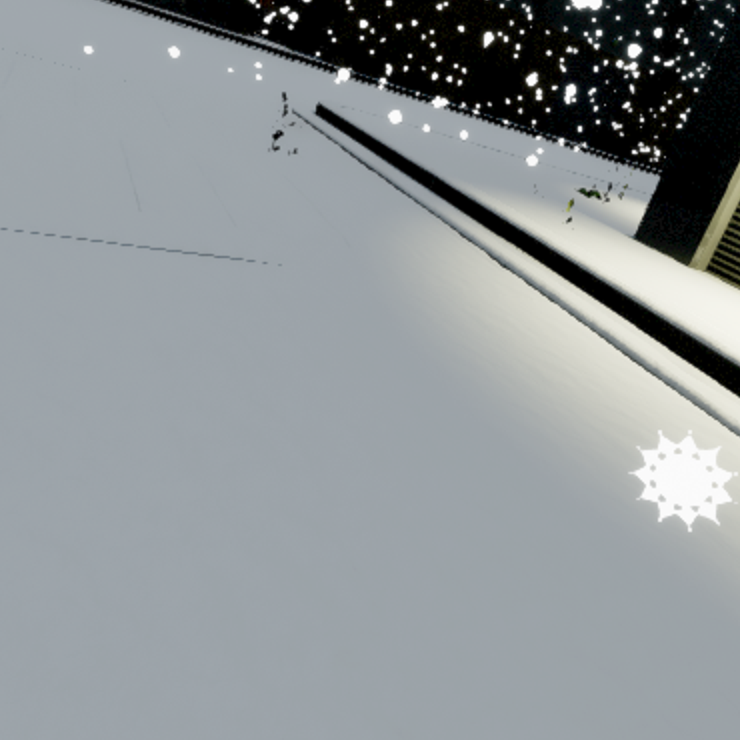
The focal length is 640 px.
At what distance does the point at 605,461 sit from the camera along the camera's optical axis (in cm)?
277

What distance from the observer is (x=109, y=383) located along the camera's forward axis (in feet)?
7.63

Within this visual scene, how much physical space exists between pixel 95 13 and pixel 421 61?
1718 cm

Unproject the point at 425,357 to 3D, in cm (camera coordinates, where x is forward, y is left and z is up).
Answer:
(324, -30, 7)

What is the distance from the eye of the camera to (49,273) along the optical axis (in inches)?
116

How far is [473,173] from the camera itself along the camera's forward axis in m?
8.44

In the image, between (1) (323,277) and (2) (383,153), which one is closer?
(1) (323,277)

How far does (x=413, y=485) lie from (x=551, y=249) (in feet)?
12.4

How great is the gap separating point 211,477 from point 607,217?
26.0 feet

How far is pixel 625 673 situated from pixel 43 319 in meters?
2.36

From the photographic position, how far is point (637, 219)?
9490mm

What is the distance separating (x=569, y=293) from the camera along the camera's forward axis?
486cm

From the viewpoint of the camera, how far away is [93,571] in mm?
1612

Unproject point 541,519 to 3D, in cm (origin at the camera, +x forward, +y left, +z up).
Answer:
(226, -62, -52)

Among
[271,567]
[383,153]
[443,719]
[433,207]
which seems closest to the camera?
[443,719]

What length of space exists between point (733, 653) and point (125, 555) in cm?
177

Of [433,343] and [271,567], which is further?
[433,343]

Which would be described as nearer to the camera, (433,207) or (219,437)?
(219,437)

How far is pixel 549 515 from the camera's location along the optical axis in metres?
2.30

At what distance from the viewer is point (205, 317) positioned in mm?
2980

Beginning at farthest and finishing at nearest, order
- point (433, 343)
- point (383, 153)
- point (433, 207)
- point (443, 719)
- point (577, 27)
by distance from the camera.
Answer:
point (577, 27) → point (383, 153) → point (433, 207) → point (433, 343) → point (443, 719)

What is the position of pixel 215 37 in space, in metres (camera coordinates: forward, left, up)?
(23.62, 5.62, 12.37)

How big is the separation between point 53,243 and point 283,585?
2.33 metres
